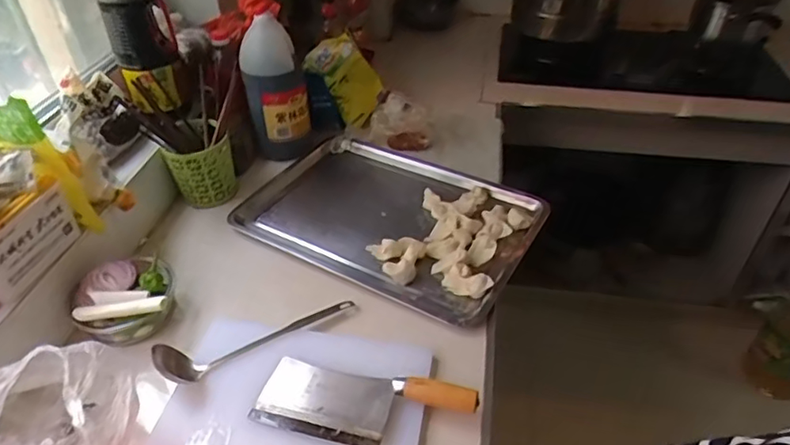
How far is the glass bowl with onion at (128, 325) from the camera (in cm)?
80.3
